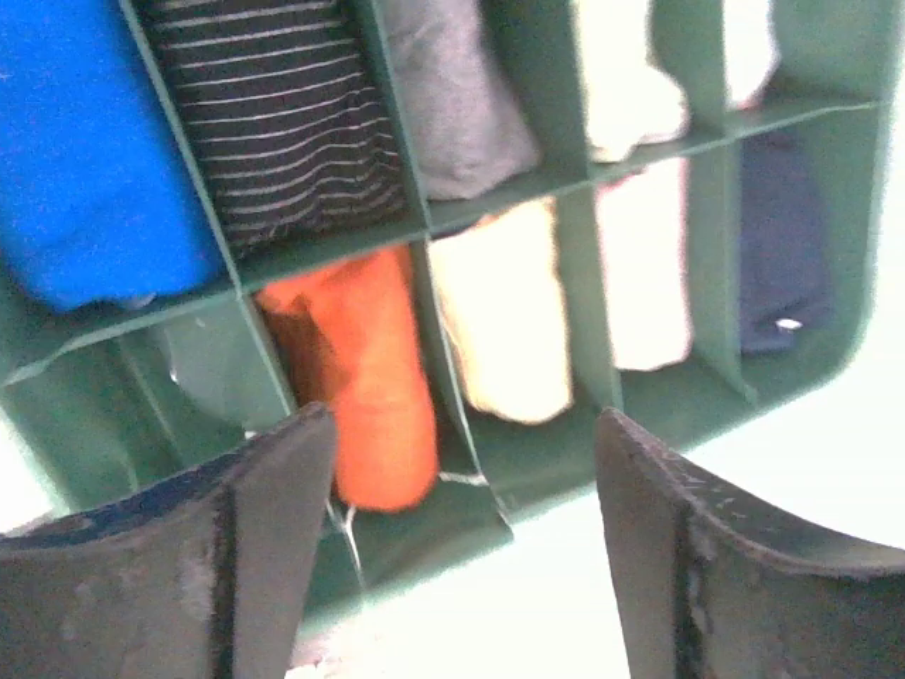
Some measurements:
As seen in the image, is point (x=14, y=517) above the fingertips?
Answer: No
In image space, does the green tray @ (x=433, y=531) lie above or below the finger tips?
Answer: Below
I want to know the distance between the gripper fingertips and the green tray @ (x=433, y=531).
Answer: Approx. 10.6 cm
